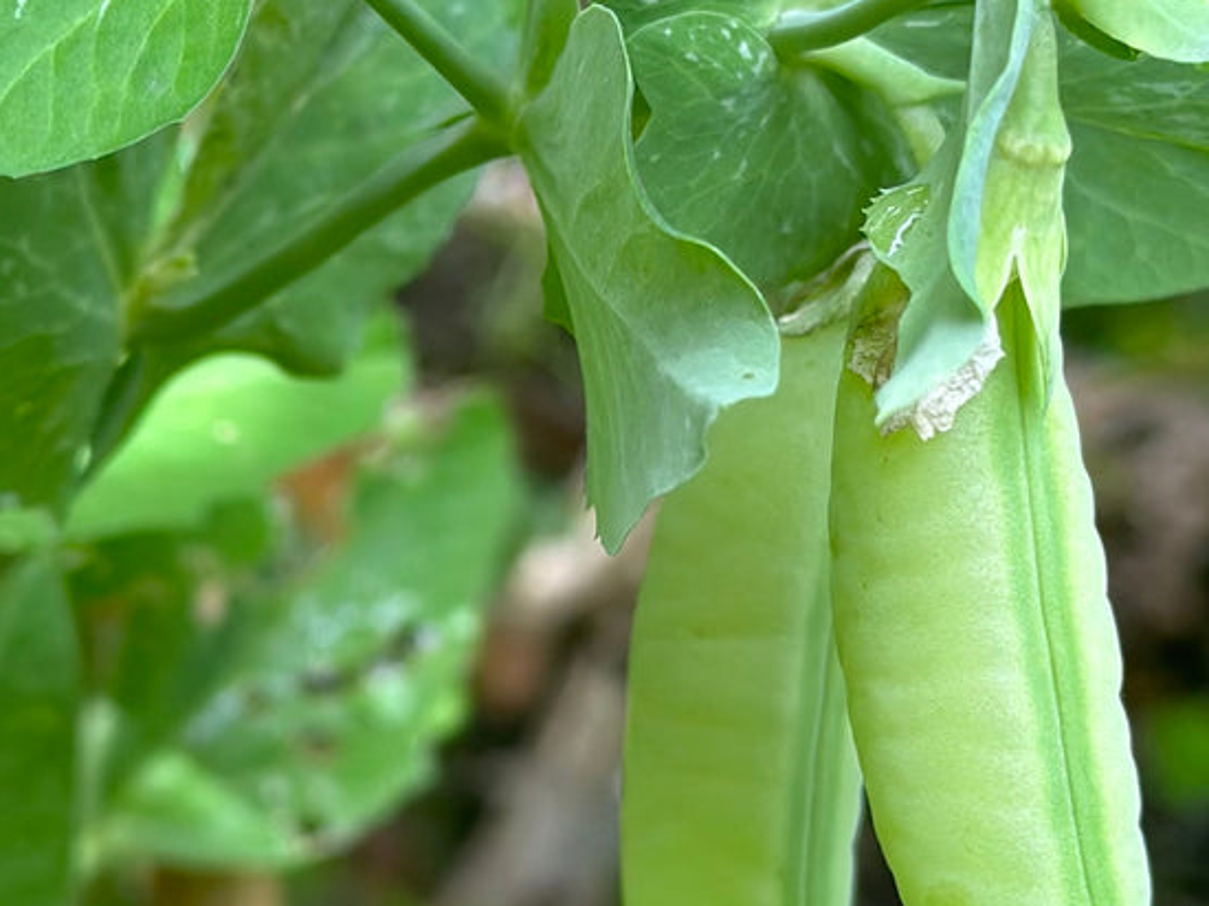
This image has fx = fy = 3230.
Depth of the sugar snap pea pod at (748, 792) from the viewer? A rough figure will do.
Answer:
23 centimetres
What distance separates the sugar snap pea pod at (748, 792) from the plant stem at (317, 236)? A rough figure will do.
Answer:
5 centimetres
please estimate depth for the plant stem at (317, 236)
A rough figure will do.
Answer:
23 centimetres
